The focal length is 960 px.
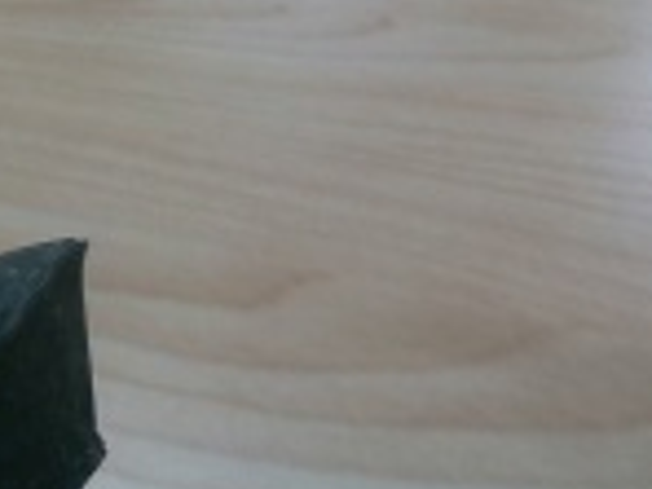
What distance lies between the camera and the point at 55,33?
0.291 meters

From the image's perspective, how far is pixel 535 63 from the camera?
25.0 centimetres

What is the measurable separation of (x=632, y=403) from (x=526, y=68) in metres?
0.105

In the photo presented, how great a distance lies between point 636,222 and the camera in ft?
0.676

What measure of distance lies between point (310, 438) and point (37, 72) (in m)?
0.151

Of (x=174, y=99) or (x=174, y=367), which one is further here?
(x=174, y=99)

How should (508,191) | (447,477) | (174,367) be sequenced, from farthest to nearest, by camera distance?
(508,191)
(174,367)
(447,477)

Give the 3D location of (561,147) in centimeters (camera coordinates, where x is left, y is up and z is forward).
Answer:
(-5.7, 2.3, 22.6)

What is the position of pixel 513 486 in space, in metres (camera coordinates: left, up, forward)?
(-0.033, -0.043, 0.168)

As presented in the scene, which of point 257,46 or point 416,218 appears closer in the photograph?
point 416,218

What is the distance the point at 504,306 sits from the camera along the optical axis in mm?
196

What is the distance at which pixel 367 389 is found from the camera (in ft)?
0.613

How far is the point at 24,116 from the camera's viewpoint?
0.866 feet

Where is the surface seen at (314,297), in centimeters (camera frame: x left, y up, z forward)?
(0.2, -1.1, 20.5)

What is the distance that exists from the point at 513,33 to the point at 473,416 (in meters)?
0.124

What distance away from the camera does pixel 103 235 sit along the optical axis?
22.7cm

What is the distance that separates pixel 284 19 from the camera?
280 millimetres

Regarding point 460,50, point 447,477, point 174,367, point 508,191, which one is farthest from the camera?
point 460,50

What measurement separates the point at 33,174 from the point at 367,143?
0.085 m

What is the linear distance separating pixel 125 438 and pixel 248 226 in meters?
0.058

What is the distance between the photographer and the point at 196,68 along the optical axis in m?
0.269

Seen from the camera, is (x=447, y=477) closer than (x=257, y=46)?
Yes

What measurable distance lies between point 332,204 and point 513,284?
48 mm
